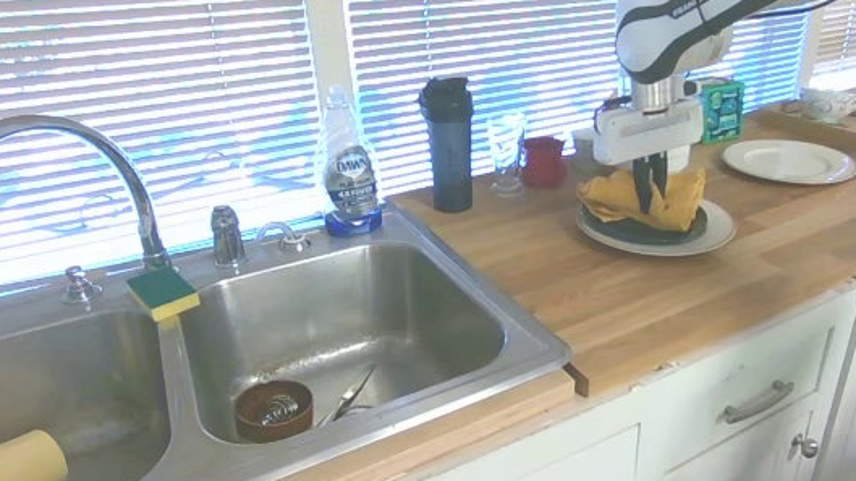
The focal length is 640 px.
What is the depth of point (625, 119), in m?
0.969
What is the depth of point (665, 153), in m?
1.030
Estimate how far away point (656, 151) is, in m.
1.026
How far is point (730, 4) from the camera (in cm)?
73.5
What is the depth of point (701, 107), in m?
1.024
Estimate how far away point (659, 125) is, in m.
1.005
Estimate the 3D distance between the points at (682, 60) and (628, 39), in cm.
7.5
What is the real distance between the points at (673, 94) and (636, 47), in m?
0.173
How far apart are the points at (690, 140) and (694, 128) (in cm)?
2.0
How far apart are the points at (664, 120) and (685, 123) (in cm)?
4.2
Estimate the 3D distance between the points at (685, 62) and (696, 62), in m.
0.028
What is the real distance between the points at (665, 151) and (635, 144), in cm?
7.1
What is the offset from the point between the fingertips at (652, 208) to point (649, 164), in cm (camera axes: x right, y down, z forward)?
-1.5, -6.8, -3.9
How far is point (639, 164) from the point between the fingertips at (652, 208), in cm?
8.7
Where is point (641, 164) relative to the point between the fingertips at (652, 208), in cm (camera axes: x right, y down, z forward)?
-3.0, -6.8, -4.5
